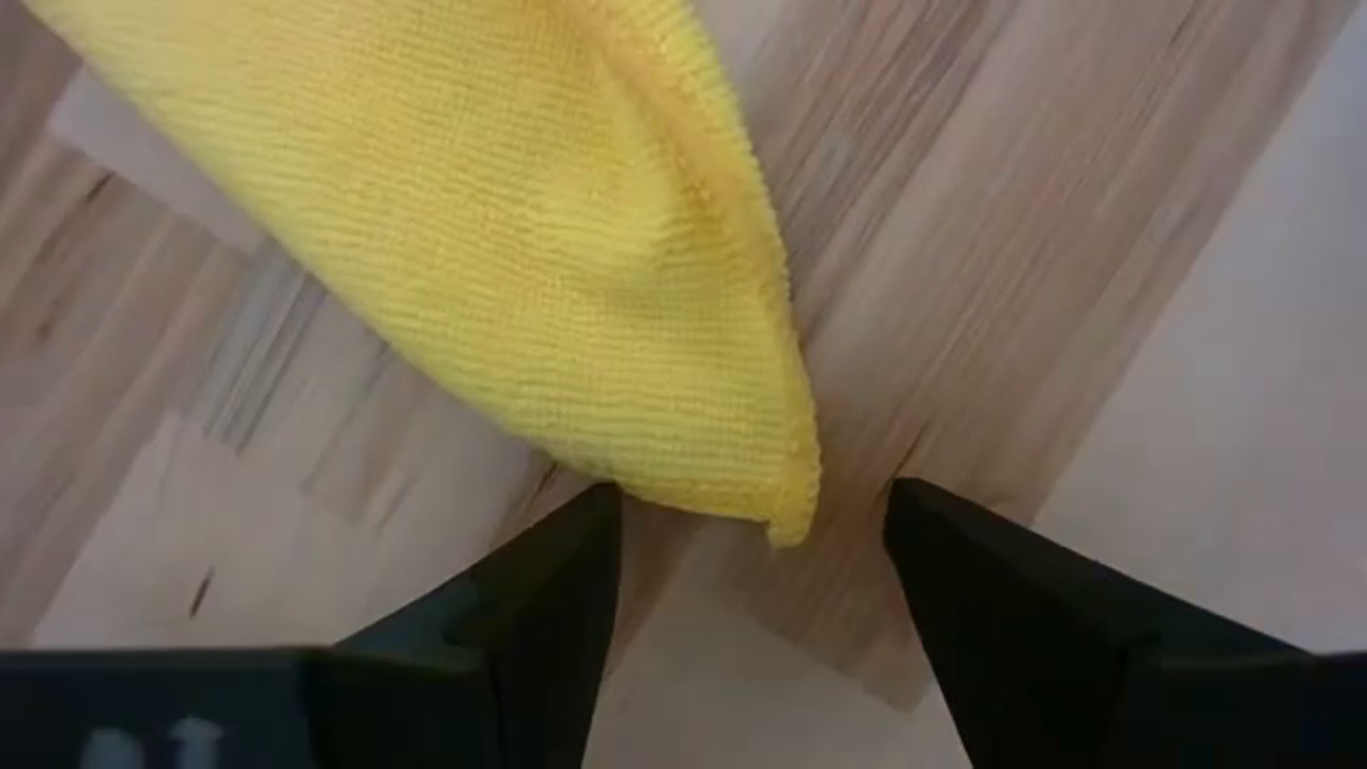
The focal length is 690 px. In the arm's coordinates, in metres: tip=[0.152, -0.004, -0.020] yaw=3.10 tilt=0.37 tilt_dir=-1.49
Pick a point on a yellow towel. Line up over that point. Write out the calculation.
Yellow towel: at (481, 150)
Going straight down, the gripper lands at: (753, 512)
Offset right in the image ≈ -0.040 m
Offset up in the image ≈ 0.054 m
Image right, in the arm's axes = (cos(yaw), sin(yaw)) = (cos(3.10), sin(3.10)) = (-0.999, 0.042)
Image up, in the arm's axes = (-sin(yaw), cos(yaw)) = (-0.042, -0.999)
Move = offset right · image right + offset up · image up = -0.040 · (-0.999, 0.042) + 0.054 · (-0.042, -0.999) = (0.038, -0.056) m
Target = tip + move = (0.152, -0.004) + (0.038, -0.056) = (0.190, -0.060) m
Distance to move = √(0.038² + (-0.056)²) = 0.068 m
Lined up before the move (within 0.02 m)? 0.068 ≥ 0.02, so no
